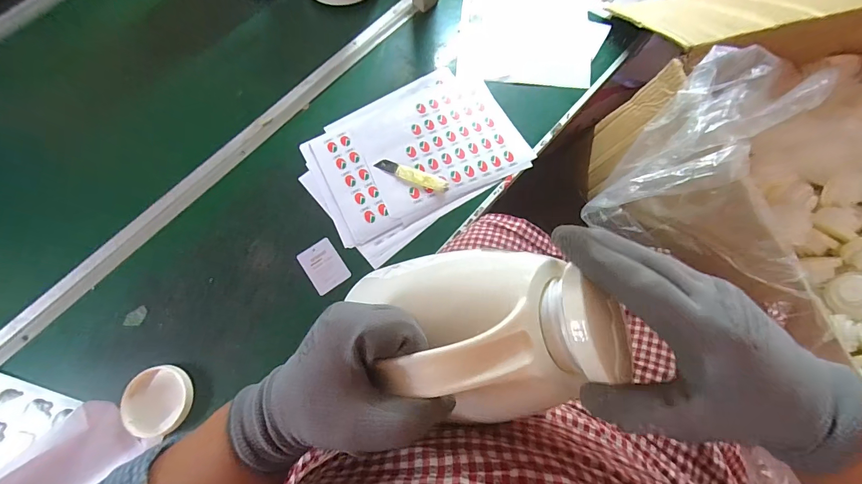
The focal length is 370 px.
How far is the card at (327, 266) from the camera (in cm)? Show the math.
Edge pixels: (310, 246), (337, 286)
Real span ≈ 6.6 cm
Span in the image = √((337 - 310)² + (286 - 246)²) = 48 px
Depth = focal length × real span / span in the image = 370 × 6.6 / 48 = 50.9 cm
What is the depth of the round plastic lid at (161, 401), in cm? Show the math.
Edge pixels: (120, 402), (193, 401)
Real span ≈ 8.9 cm
Span in the image = √((193 - 120)² + (402 - 401)²) = 73 px
Depth = focal length × real span / span in the image = 370 × 8.9 / 73 = 45.1 cm
